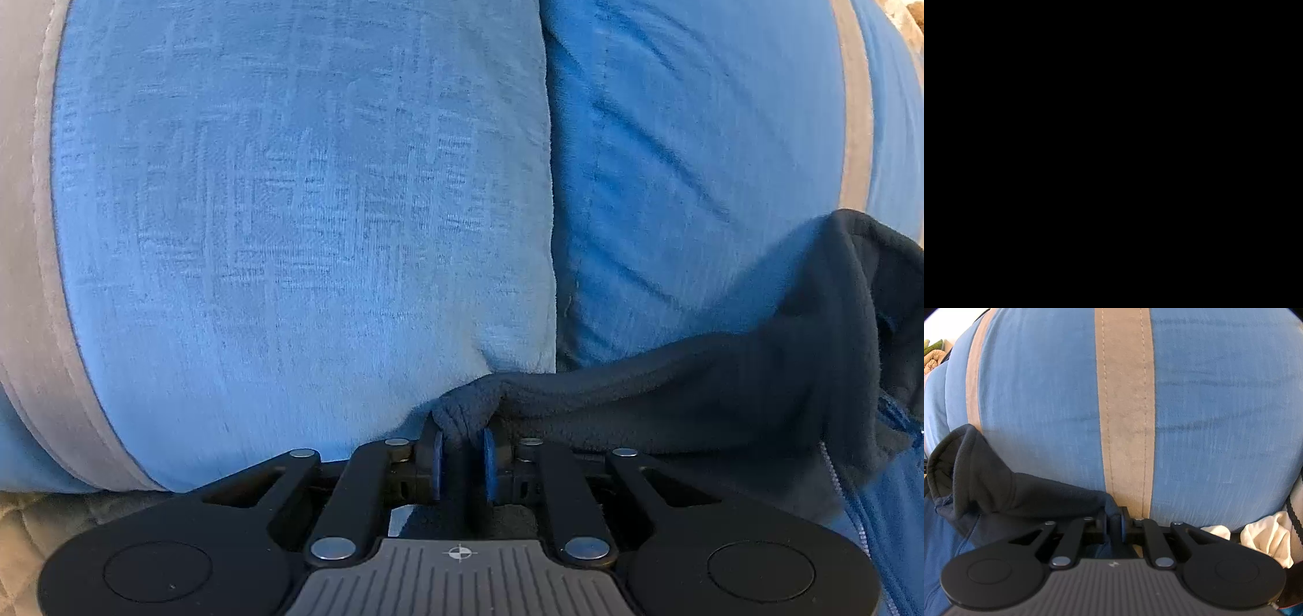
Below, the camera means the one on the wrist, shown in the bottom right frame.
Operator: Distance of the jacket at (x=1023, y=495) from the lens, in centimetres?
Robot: Approx. 15.6 cm.
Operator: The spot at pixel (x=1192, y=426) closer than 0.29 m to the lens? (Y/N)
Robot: Y.
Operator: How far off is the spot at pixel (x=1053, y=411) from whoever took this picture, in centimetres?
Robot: Approx. 15.2 cm.
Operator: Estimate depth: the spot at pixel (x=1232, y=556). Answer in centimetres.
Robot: Approx. 5.2 cm.
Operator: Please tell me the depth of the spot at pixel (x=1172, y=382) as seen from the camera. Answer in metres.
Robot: Approx. 0.113 m.
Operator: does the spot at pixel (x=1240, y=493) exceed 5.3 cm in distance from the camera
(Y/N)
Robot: Y.
